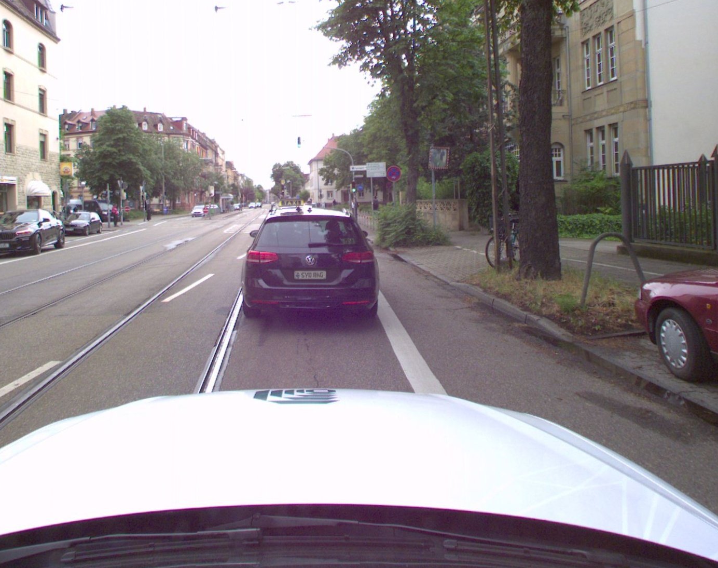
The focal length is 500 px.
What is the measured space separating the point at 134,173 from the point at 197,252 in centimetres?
4602

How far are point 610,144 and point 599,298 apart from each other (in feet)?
58.1

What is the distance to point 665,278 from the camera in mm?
5234

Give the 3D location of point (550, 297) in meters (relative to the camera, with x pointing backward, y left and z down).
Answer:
(-7.67, -2.62, 0.12)

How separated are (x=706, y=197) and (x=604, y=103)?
535 inches

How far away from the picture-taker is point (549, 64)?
8.33m

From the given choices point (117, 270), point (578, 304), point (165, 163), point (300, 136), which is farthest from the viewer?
point (165, 163)

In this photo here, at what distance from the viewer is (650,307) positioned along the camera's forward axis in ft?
17.6

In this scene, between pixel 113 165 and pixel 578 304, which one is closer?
pixel 578 304

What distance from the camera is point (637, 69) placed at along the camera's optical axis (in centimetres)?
2025

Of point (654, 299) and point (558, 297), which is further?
point (558, 297)

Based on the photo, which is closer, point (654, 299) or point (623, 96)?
point (654, 299)

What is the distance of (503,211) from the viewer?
32.0ft

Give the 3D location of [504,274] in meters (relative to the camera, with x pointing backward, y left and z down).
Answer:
(-9.26, -2.44, -0.23)

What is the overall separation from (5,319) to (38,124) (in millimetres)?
35040

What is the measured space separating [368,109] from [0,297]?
142ft

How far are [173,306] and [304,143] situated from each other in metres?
31.5

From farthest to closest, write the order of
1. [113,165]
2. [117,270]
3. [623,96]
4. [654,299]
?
[113,165] > [623,96] > [117,270] > [654,299]

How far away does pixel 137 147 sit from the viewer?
177ft

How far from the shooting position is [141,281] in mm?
9887

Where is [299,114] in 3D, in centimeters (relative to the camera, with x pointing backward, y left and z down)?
(-3976, 497, -1383)

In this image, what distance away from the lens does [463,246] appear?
1636 centimetres

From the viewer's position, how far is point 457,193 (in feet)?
80.6
